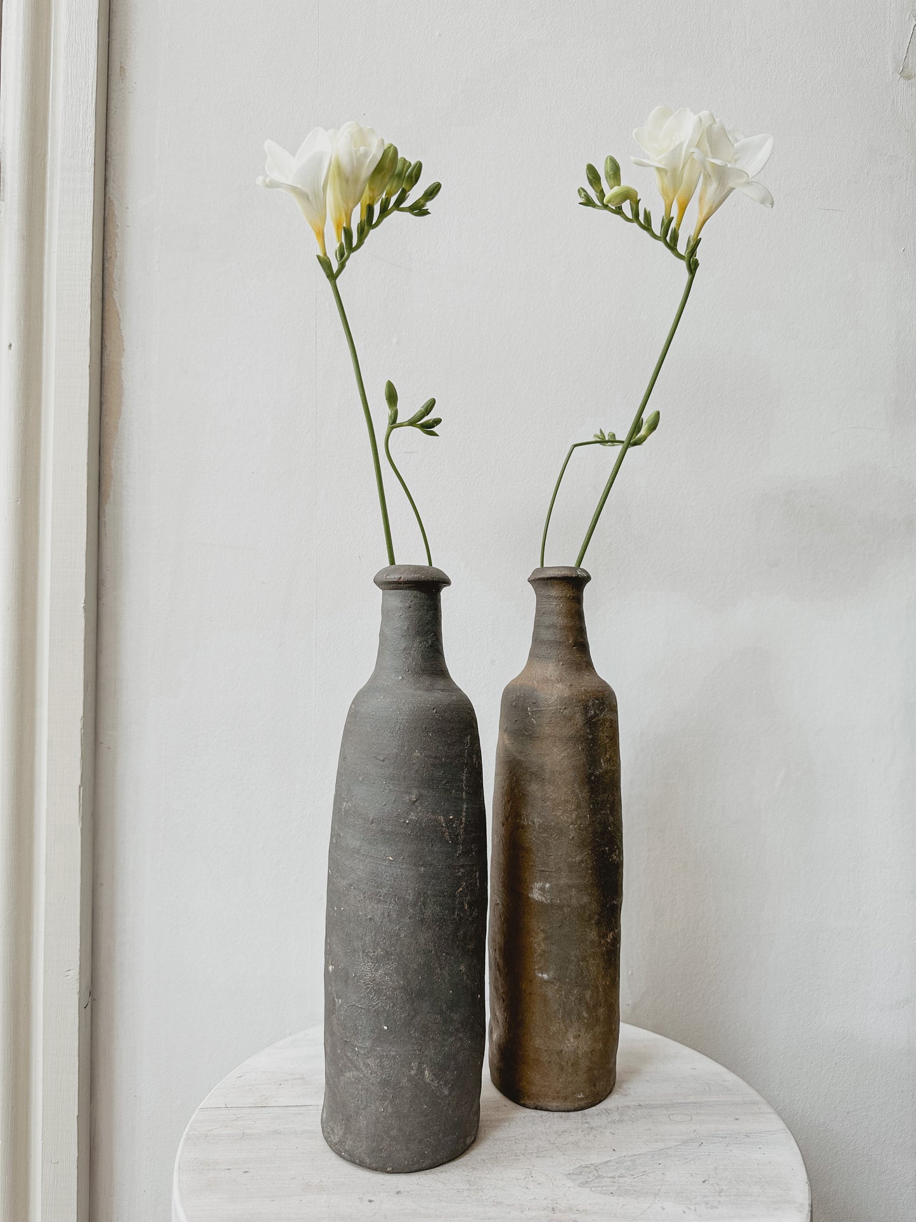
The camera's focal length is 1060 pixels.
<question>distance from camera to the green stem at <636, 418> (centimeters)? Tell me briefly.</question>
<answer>Roughly 56.5 cm from the viewpoint.</answer>
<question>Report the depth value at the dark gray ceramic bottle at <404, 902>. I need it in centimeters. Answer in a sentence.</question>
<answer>It's 50.0 cm away.</answer>
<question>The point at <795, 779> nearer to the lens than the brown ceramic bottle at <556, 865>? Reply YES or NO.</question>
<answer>NO</answer>
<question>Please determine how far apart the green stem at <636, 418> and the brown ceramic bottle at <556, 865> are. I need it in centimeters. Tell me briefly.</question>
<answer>Roughly 23.9 cm in a straight line.</answer>
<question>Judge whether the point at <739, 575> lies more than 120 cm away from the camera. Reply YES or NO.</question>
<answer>NO</answer>
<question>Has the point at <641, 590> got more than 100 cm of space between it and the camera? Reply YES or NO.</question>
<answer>NO</answer>
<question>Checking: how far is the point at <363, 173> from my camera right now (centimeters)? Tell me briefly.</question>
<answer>Maybe 51.5 cm.</answer>
